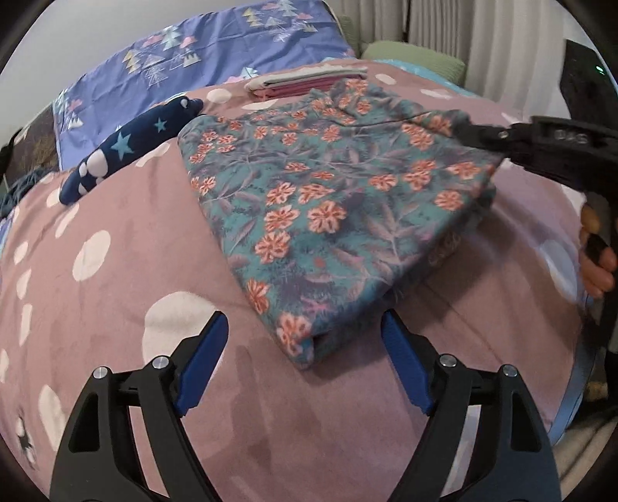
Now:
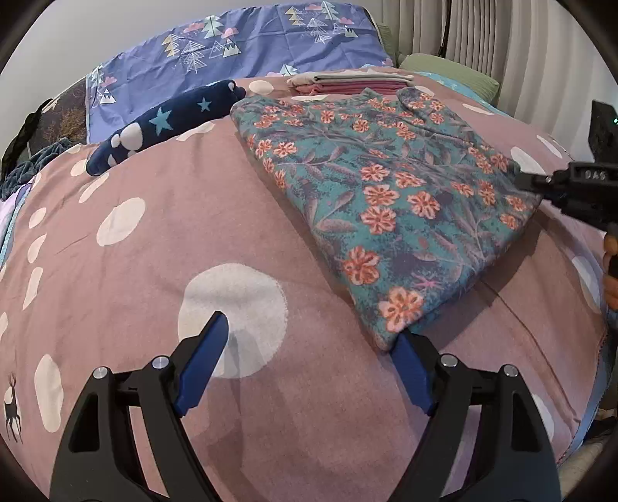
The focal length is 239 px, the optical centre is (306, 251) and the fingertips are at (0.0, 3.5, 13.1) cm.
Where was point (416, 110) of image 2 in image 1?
[344, 108]
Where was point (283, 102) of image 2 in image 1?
[222, 120]
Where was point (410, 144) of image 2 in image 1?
[334, 146]
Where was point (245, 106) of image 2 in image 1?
[186, 135]
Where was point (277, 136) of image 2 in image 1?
[204, 171]
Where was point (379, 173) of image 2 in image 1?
[284, 193]
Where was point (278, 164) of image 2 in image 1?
[201, 204]
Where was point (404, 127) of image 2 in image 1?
[334, 130]
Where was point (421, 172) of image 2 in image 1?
[340, 176]
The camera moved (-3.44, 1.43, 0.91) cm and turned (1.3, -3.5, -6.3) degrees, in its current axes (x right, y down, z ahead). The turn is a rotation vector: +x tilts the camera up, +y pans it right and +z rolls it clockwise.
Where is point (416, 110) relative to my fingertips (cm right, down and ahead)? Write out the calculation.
Same point in image 1: (344, 108)
Lens distortion: too large to triangulate
Depth by eye ≈ 21.0 cm
Right of the camera ≈ 12.2 cm
Down from the camera ≈ -15.7 cm
From the fingertips = (right, down, depth) - fingertips = (12.2, -15.7, 21.0) - (0.0, 3.5, 13.1) = (12.2, -19.2, 7.9) cm
Between the fingers? no
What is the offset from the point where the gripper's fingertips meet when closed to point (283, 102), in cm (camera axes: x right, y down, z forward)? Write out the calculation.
Same point in image 1: (222, 120)
Lens distortion: too large to triangulate
Depth by eye ≈ 25.6 cm
Right of the camera ≈ -2.8 cm
Down from the camera ≈ -18.7 cm
From the fingertips = (right, down, depth) - fingertips = (-2.8, -18.7, 25.6) - (0.0, 3.5, 13.1) = (-2.8, -22.2, 12.5) cm
Between the fingers? no
